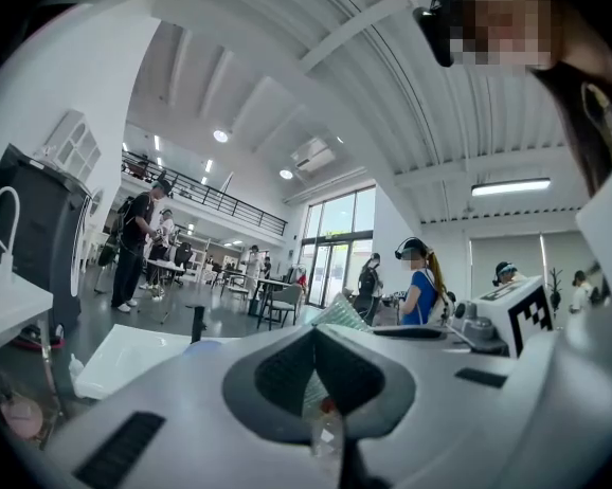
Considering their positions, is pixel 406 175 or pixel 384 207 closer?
pixel 406 175

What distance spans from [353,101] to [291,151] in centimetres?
523.2

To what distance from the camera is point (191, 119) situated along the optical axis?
14.552ft

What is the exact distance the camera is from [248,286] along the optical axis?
377.6 cm

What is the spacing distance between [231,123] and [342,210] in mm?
5441

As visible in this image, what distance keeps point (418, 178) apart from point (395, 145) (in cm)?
57.7

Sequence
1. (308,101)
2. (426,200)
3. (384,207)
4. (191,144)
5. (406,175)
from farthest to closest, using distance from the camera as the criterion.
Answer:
1. (191,144)
2. (384,207)
3. (426,200)
4. (406,175)
5. (308,101)

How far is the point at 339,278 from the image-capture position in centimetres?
499.8

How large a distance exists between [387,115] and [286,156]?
5.631 meters

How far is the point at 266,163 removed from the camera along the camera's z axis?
6812mm

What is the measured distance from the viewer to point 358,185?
16.633ft

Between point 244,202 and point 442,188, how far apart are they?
21.210ft

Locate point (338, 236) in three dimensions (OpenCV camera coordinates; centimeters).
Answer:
(111.6, -27.7, 543.9)

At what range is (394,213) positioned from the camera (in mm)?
3840

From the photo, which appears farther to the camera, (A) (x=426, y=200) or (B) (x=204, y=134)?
(B) (x=204, y=134)

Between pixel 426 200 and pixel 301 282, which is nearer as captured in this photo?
pixel 426 200

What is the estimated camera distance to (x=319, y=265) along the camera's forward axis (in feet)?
19.037

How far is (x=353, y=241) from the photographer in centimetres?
500.8

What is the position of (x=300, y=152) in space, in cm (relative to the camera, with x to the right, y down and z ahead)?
(-22.0, -317.2, 507.7)

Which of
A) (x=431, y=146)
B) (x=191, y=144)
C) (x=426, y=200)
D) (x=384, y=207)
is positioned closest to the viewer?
(x=431, y=146)

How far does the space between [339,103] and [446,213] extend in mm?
2872

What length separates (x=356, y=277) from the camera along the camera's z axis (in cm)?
454.8

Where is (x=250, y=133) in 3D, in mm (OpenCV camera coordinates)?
(-2185, -4292, 5320)
